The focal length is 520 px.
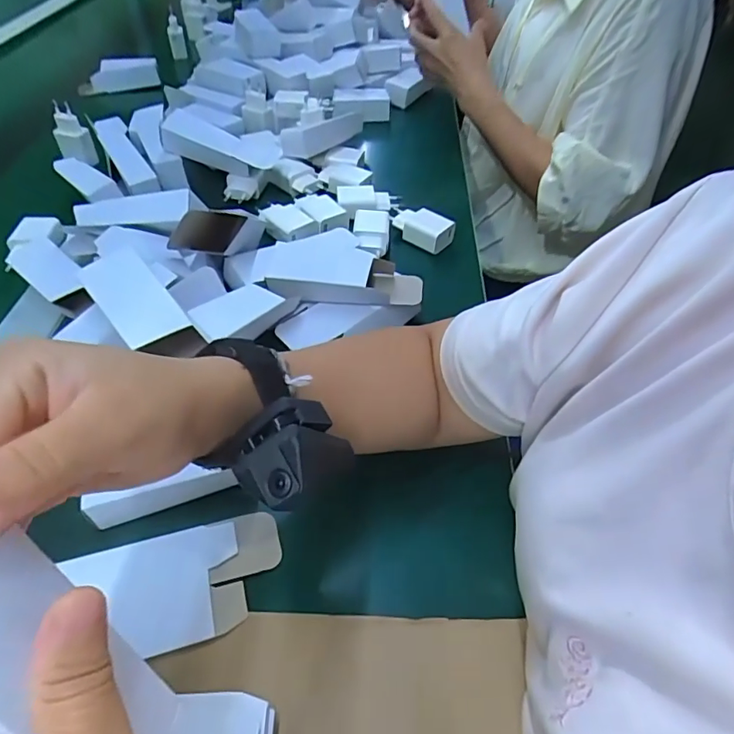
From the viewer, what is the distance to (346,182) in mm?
619

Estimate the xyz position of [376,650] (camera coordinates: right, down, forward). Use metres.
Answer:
(0.006, 0.167, 0.304)

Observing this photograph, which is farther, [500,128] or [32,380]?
[500,128]

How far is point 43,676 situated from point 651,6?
2.353 ft

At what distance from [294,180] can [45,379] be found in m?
0.508

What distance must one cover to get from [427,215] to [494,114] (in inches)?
10.35

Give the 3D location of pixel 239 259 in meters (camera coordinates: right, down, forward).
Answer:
(-0.122, -0.103, 0.492)

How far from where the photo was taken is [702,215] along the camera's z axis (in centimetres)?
21.3

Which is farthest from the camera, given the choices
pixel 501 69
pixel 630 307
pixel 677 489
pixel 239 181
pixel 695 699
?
pixel 501 69

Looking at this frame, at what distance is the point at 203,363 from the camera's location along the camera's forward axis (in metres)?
0.233

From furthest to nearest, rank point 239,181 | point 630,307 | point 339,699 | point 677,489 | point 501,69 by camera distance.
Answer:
1. point 501,69
2. point 239,181
3. point 339,699
4. point 630,307
5. point 677,489

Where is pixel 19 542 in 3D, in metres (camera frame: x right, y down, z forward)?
(-0.105, 0.053, 0.157)

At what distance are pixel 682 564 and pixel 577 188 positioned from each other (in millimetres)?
557

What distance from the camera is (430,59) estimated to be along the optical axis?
729mm

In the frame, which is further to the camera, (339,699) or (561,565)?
(339,699)

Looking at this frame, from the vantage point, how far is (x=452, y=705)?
290mm

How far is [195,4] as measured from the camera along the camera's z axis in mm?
1063

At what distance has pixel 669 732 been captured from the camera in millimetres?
169

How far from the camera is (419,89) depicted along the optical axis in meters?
0.833

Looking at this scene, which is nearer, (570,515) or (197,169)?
(570,515)

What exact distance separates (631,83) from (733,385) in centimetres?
53.2

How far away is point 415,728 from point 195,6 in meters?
1.283

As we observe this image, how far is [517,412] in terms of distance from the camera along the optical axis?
29.4 cm
